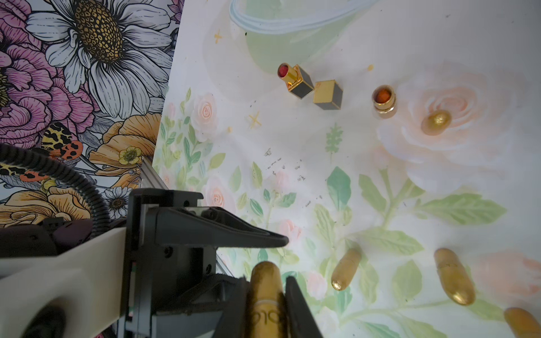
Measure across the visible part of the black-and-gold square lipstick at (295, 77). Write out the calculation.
Physical size ~ 3.0 cm
Opposite edges: (286, 85), (305, 71)
Size in the image = sqrt((305 - 286)**2 + (85 - 71)**2) = 24 px
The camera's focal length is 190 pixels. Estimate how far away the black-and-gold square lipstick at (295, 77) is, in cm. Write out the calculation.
Distance from the camera = focal length * physical size / size in the image = 190 * 3.0 / 24 = 23.8 cm
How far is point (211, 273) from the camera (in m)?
0.163
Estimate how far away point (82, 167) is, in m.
0.502
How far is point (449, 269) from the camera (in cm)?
15.8
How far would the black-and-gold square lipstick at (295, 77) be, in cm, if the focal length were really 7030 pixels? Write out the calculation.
Distance from the camera = focal length * physical size / size in the image = 7030 * 3.0 / 24 = 878.8 cm
